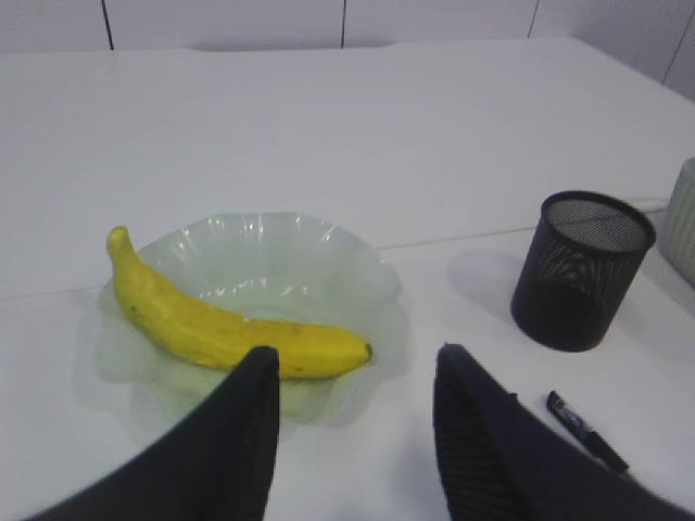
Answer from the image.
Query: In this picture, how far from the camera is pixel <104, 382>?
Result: 15.3in
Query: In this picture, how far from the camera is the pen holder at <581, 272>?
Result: 15.6in
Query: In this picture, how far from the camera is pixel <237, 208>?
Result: 22.4in
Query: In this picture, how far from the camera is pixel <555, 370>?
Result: 16.6in
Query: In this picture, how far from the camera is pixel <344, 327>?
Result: 16.9in
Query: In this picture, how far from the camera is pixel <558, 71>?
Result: 37.6in
